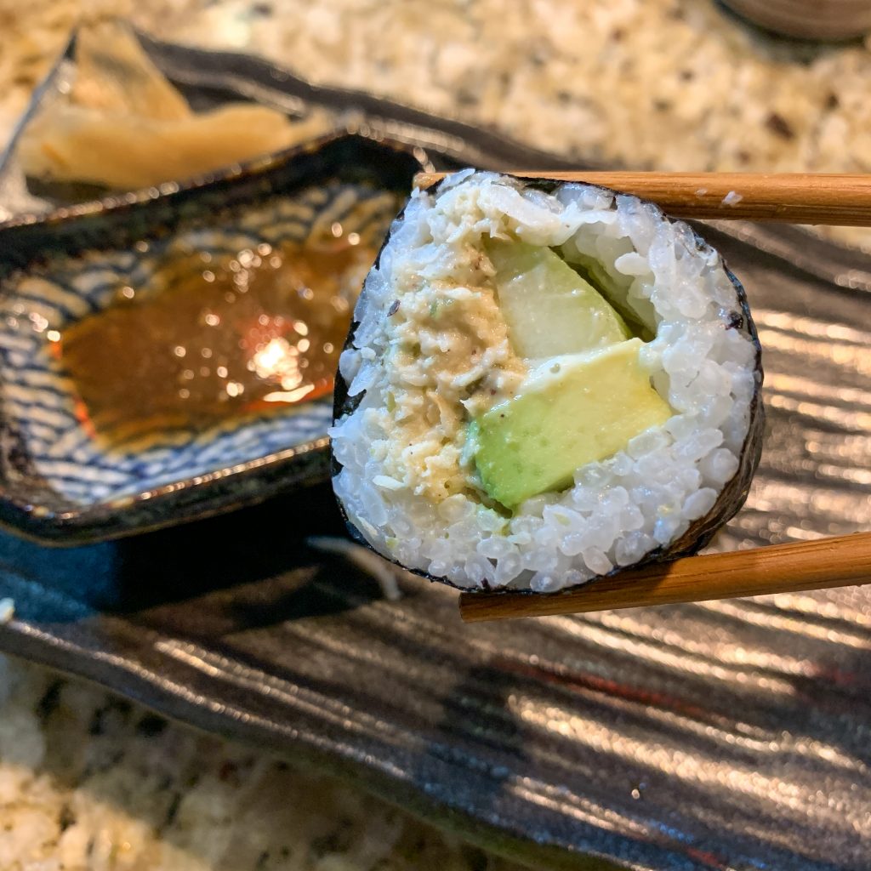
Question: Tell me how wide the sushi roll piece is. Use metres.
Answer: 0.045m

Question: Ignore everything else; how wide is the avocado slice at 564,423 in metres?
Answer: 0.011m

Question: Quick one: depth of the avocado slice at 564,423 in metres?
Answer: 0.127m

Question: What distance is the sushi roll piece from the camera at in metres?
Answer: 0.127m

